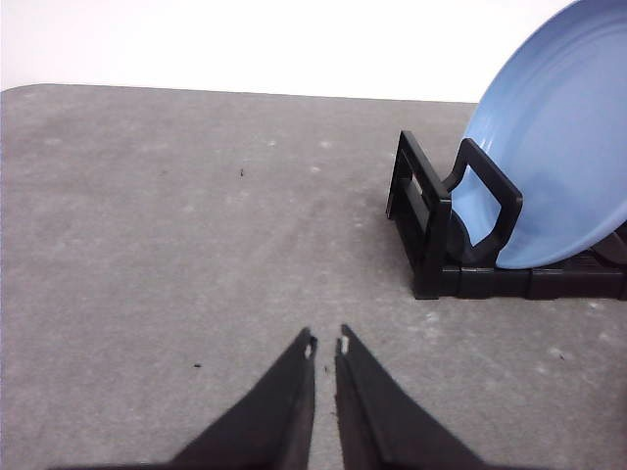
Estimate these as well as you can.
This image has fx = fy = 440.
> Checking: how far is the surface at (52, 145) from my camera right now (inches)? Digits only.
18.9
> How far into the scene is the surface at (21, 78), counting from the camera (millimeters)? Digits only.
662
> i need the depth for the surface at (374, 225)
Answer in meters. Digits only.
0.390
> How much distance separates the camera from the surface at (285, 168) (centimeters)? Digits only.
47.3
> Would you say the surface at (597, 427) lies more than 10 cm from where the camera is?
yes
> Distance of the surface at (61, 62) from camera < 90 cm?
yes
